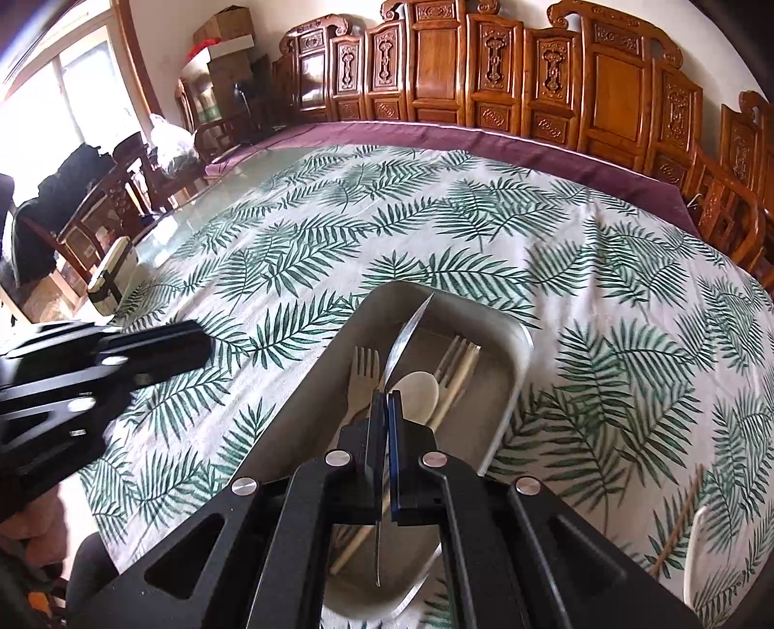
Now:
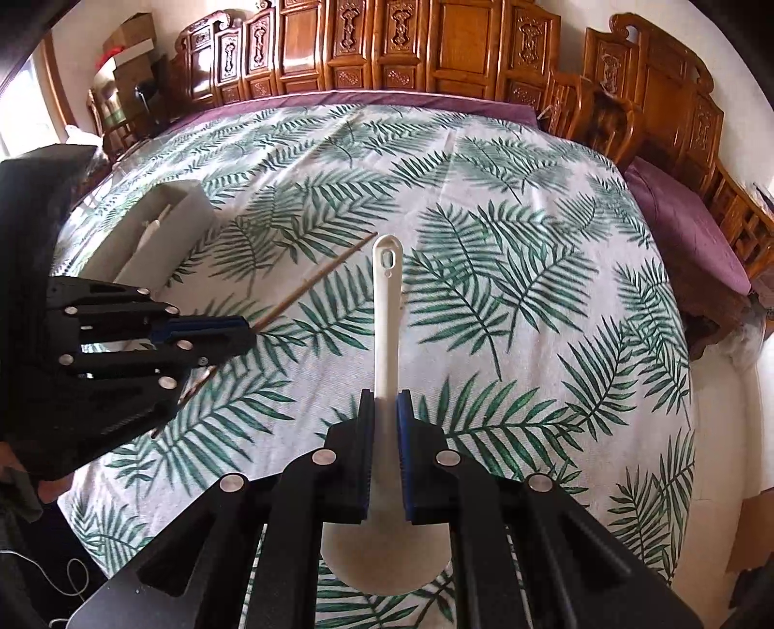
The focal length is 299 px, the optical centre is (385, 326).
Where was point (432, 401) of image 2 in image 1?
out of view
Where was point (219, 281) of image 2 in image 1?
hidden
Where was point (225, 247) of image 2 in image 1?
[555, 450]
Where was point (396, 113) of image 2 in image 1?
[629, 216]
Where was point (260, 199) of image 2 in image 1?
[571, 357]
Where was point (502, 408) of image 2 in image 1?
out of view
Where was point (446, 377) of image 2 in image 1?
out of view
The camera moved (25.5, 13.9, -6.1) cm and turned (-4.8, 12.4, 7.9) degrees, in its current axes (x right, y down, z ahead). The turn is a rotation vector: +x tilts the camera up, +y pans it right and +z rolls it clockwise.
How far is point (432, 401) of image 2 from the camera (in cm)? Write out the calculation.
Match in image 1: out of view, so can't triangulate
Depth by eye ≈ 18.2 cm
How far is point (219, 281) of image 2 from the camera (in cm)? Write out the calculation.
Match in image 1: hidden, so can't triangulate
Depth by eye ≈ 24.3 cm
